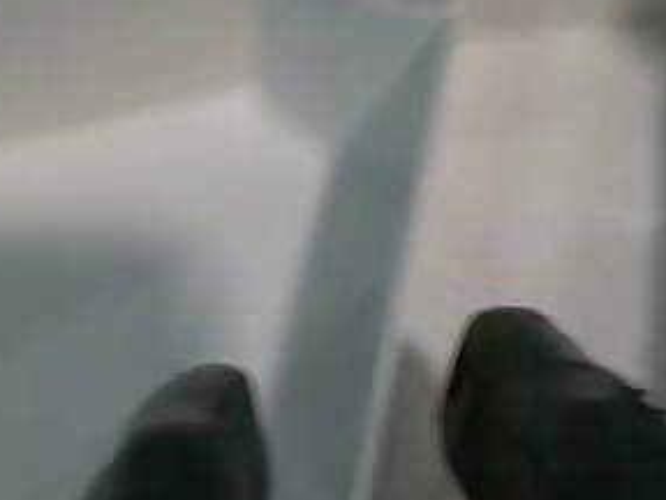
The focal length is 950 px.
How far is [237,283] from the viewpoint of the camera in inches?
5.81

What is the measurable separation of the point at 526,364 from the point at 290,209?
0.08m

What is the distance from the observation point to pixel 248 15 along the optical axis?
15.6 centimetres

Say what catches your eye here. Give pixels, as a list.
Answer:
- thin white rib (331, 325)

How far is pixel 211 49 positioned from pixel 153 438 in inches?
3.86

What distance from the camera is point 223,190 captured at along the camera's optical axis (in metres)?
0.16

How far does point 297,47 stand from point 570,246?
55 millimetres

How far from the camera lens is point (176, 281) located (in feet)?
0.49

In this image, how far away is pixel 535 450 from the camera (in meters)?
0.08

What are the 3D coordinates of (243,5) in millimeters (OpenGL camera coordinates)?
(-15, 40, -155)

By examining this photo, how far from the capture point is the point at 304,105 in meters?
0.16

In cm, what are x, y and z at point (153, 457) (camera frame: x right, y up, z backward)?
(-1.4, -1.6, -7.3)

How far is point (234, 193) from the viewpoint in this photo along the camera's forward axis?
0.516 ft

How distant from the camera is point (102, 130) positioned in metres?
0.16

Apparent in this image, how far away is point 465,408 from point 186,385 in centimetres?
2.8

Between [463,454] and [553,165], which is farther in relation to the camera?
[553,165]

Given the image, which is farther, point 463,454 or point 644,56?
point 644,56
